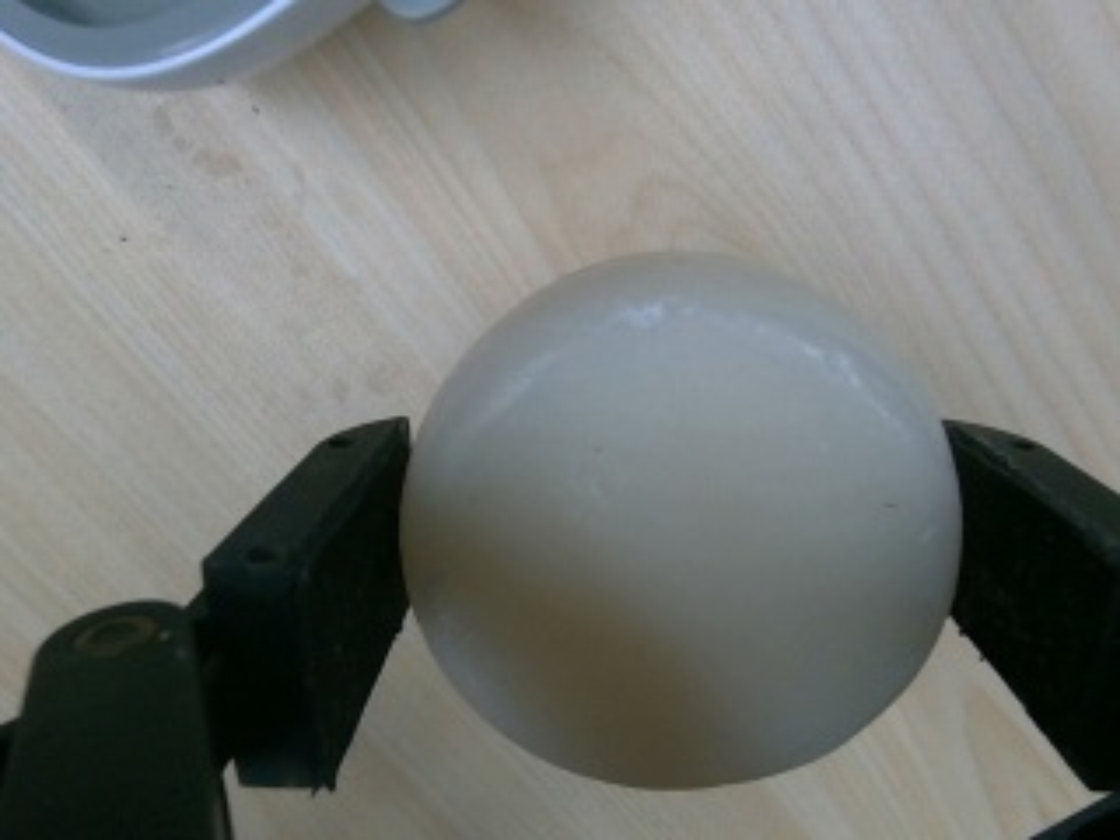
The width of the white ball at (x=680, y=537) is 6.0 centimetres.
